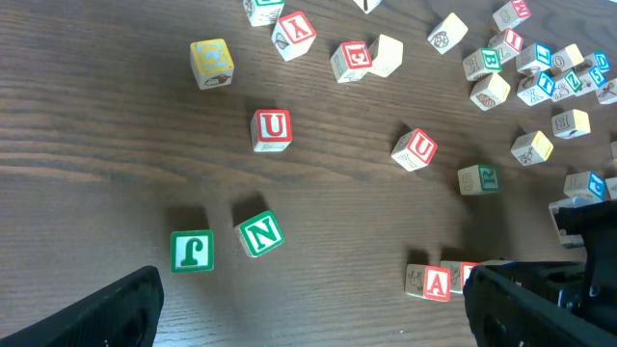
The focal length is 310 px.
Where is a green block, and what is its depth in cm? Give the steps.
Pixel: (260, 232)
Edge pixels: (242, 243), (279, 226)
Size in pixels = √((279 - 242)² + (243 - 226)²) = 41 px
Actual size ≈ 3.2 cm
Depth = focal length × actual size / size in pixels = 310 × 3.2 / 41 = 24.2 cm
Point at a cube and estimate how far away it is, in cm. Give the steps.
Pixel: (210, 57)
Edge pixels: (207, 41), (216, 87)
Size in pixels = √((216 - 207)² + (87 - 41)²) = 47 px
Actual size ≈ 4.0 cm
Depth = focal length × actual size / size in pixels = 310 × 4.0 / 47 = 26.4 cm
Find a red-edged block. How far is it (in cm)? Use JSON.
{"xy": [271, 123], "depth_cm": 27.6}
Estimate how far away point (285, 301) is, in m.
0.278
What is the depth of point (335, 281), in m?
0.296
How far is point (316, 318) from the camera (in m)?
0.283
